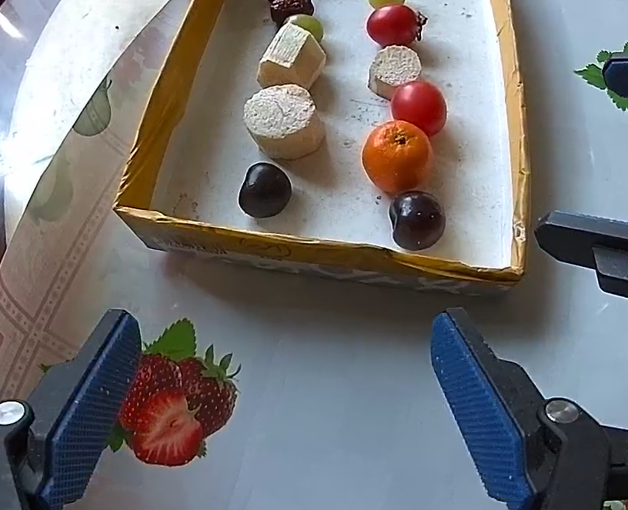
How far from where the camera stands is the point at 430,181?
238 millimetres

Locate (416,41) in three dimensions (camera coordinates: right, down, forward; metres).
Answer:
(0.068, -0.136, 0.279)

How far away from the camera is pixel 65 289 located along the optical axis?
214 millimetres

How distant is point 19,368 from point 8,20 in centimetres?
42.9

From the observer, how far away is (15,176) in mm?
303

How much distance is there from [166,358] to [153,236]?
0.06m

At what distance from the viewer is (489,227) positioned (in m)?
0.23

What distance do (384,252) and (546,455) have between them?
112 millimetres

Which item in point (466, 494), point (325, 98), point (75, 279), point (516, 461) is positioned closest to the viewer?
point (516, 461)

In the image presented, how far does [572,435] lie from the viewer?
0.231 feet

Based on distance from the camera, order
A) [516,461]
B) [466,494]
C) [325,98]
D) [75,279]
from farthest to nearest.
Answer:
1. [325,98]
2. [75,279]
3. [466,494]
4. [516,461]

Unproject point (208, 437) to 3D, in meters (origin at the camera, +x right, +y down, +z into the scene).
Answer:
(-0.046, 0.085, 0.202)

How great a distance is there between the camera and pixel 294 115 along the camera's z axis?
0.23m

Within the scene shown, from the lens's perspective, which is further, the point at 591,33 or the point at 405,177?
the point at 591,33

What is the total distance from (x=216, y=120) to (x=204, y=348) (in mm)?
131

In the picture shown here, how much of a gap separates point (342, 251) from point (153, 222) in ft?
0.26

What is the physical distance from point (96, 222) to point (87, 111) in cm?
6.3

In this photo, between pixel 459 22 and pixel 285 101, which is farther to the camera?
pixel 459 22

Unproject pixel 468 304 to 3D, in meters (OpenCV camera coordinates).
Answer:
(0.072, 0.024, 0.214)

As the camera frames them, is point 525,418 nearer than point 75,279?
Yes

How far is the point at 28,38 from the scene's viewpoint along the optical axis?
1.231ft

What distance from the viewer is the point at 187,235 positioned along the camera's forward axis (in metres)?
0.20

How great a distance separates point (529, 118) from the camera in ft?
0.83
